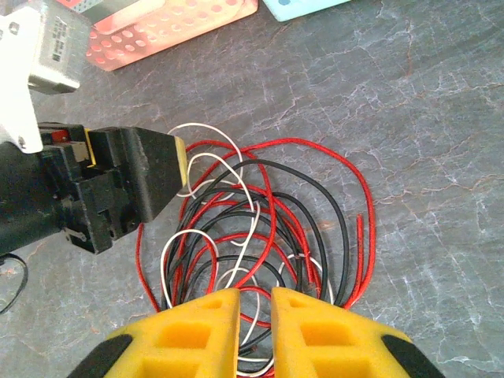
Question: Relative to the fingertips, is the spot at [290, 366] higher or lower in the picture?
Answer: lower

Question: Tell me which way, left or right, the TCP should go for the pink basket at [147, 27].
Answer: left

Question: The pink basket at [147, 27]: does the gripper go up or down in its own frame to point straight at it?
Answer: up

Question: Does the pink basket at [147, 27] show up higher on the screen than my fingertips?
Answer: yes

